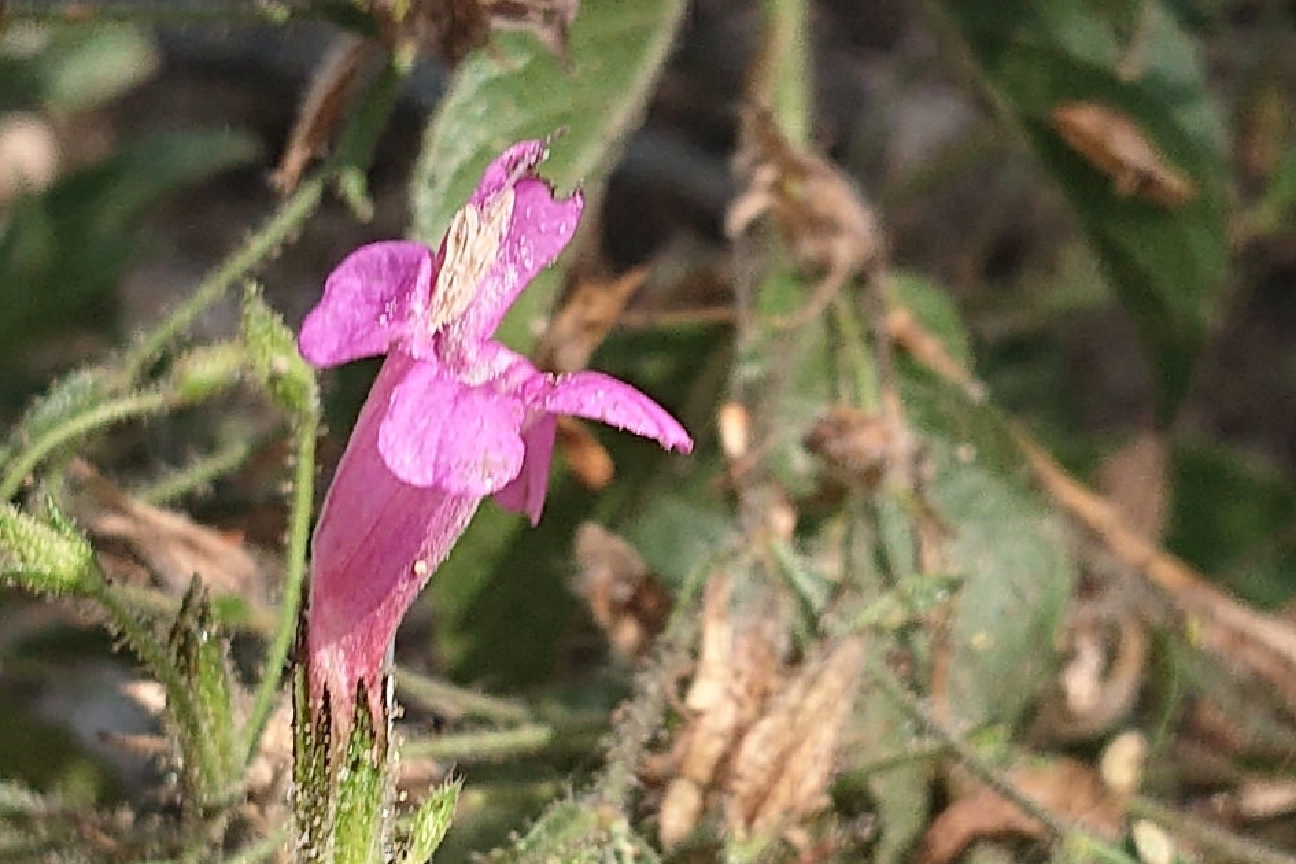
distance from camera to the fuzzy leaf at (1084, 67)?
(a) 1198 millimetres
(b) 331 millimetres
(c) 174 millimetres
(d) 630 millimetres
c
distance from camera to the flower corolla tube at (439, 413)?
(a) 119 millimetres
(b) 215 millimetres
(c) 65 millimetres
a
distance from camera to pixel (560, 74)?
(a) 102 millimetres
(b) 67 millimetres
(c) 158 millimetres
(d) 242 millimetres
c
distance from camera to pixel (1041, 631)?
(a) 112 millimetres
(b) 161 millimetres
b
distance from camera to pixel (800, 279)?
(a) 500 millimetres
(b) 167 millimetres
(c) 289 millimetres
b
distance from camera to pixel (70, 218)?
(a) 199 millimetres
(b) 381 millimetres
a
How far is the flower corolla tube at (439, 413) from the fuzzy leaf at (1084, 67)?
(a) 69 millimetres
(b) 276 millimetres
(c) 138 millimetres
(d) 35 millimetres
a
